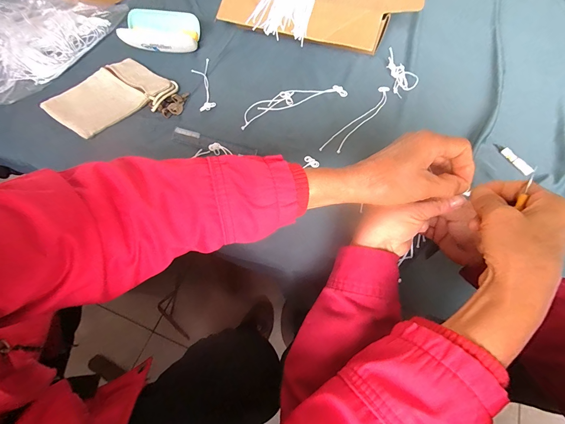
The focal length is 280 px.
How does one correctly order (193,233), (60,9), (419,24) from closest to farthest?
(193,233) → (60,9) → (419,24)

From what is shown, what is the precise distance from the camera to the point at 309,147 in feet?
1.603

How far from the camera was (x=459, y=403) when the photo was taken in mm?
186

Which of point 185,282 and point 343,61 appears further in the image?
point 185,282

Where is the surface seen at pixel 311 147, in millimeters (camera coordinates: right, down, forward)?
(51, -114, 490)

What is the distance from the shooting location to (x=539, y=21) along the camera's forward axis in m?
0.718

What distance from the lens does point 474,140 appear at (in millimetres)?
527

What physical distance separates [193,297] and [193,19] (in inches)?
29.03

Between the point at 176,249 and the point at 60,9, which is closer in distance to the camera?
the point at 176,249

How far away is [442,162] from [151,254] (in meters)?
0.315

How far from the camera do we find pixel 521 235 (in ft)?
0.723

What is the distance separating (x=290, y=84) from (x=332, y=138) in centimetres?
15.1

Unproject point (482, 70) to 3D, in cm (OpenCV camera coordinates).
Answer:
(44.4, -31.4, 62.3)

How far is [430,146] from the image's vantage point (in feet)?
0.895

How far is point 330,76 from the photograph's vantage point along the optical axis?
0.573 metres

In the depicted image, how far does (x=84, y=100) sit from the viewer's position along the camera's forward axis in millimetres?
527

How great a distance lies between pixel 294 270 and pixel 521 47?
2.541ft

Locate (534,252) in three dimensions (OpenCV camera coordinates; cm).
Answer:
(19.2, 3.1, 21.3)

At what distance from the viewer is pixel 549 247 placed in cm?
21.6

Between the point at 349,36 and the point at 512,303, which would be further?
the point at 349,36

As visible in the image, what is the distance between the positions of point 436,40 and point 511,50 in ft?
0.599

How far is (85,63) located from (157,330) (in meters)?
0.704

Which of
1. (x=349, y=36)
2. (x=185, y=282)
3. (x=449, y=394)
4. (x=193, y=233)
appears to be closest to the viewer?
(x=449, y=394)
